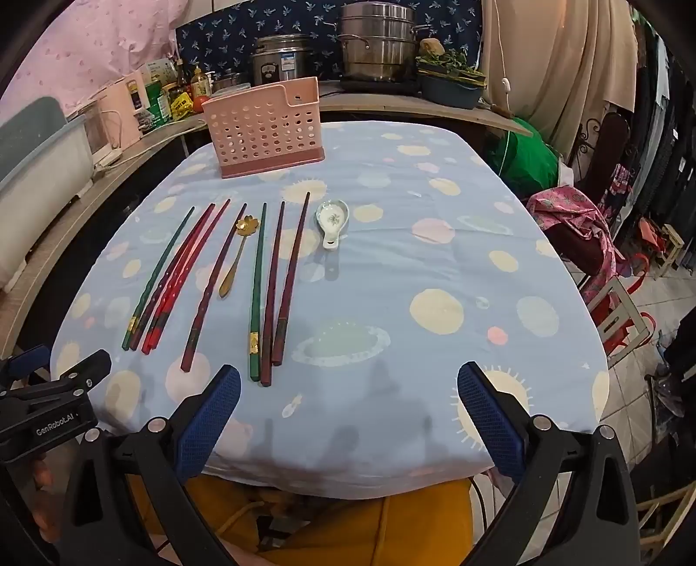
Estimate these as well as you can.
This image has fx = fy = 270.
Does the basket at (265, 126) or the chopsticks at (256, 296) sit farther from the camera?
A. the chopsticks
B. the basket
B.
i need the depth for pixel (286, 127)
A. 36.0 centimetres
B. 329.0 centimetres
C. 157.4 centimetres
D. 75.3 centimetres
A.
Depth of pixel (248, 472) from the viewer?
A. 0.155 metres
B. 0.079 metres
A.
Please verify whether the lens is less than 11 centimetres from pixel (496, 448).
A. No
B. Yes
B.
